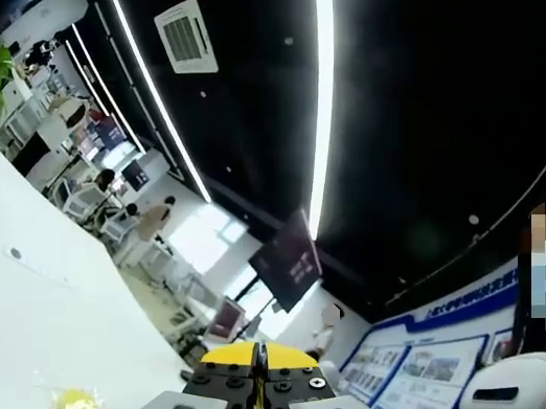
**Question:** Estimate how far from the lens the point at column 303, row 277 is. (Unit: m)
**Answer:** 1.194 meters.

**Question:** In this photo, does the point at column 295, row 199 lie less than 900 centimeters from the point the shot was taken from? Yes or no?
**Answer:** Yes.

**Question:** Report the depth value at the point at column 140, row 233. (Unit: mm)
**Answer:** 3147 millimeters.

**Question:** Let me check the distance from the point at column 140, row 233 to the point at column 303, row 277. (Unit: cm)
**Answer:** 305.1 centimeters.

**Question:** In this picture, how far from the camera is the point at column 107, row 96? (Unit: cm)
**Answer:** 454.2 centimeters.

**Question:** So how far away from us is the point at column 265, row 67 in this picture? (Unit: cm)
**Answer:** 208.0 centimeters.

